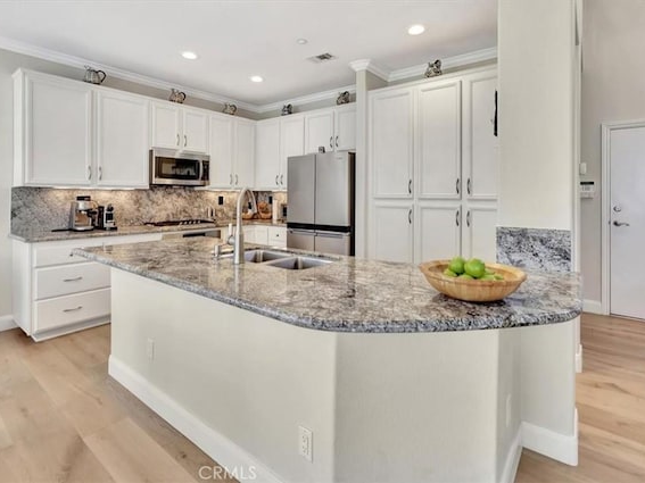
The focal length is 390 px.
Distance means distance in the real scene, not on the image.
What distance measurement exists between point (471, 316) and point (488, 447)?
0.66 m

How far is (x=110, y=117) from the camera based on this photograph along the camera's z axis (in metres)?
3.90

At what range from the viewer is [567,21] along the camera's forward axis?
5.68 feet

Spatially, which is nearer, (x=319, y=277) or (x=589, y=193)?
(x=319, y=277)

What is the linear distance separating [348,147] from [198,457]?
11.8 feet

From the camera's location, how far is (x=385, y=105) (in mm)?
3972

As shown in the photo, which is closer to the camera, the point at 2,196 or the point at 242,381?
the point at 242,381

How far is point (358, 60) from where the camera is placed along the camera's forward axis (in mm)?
3936

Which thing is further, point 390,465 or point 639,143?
point 639,143

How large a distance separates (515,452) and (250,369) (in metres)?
1.26

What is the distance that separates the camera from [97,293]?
3.63 meters

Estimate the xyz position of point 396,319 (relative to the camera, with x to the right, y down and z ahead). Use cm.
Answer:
(21, 23, 111)

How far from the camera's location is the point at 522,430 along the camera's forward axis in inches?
74.8

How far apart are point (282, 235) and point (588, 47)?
393 cm

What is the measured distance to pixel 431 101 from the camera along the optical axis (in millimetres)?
3679

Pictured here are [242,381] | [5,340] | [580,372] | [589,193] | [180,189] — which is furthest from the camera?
[180,189]

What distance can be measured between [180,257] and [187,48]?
2414mm

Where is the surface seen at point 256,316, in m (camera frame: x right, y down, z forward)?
(-0.27, 0.31, 1.59)

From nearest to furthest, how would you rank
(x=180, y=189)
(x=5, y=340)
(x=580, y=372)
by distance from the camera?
(x=580, y=372), (x=5, y=340), (x=180, y=189)

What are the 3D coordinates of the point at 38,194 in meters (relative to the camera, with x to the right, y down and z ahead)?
(-2.74, -0.45, 3.72)

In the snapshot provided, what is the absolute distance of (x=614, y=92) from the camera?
394 centimetres

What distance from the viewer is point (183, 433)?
6.55 feet

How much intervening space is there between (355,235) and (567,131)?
261 centimetres
